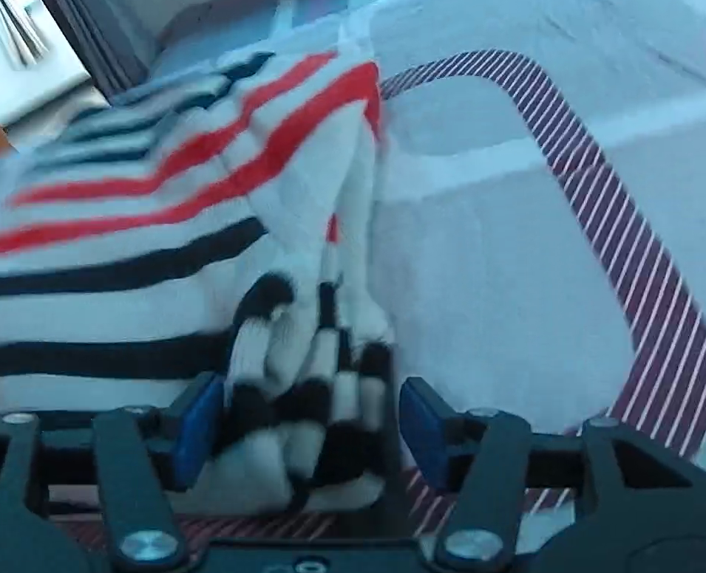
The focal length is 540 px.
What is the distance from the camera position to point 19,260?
8.87 inches

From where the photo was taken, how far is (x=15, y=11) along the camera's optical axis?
276.7cm

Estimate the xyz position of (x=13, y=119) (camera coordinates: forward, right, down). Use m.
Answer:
(3.058, -2.249, -1.103)

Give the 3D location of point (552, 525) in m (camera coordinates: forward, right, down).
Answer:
(0.124, 0.051, 0.060)

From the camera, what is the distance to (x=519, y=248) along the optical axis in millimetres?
210

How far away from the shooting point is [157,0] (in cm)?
162.9

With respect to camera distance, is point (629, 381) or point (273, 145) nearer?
point (629, 381)

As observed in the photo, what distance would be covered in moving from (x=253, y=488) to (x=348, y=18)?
0.383 m

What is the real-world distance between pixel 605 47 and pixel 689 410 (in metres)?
0.217

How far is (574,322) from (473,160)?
0.100 metres

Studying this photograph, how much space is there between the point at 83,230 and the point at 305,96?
126 millimetres

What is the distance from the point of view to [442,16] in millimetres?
351

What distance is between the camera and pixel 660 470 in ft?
0.245

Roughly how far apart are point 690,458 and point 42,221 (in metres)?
0.295

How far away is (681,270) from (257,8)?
1.539 metres

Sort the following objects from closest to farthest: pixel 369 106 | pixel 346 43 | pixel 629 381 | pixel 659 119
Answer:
pixel 629 381 < pixel 659 119 < pixel 369 106 < pixel 346 43

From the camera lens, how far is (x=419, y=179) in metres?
0.254

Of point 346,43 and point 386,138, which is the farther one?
point 346,43

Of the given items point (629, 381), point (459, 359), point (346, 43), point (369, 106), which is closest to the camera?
point (629, 381)

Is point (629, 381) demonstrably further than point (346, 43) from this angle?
No

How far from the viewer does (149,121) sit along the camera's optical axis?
0.990 feet

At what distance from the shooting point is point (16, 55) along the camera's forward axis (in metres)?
2.911

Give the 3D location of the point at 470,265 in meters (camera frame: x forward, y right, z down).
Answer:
(0.214, 0.046, -0.008)
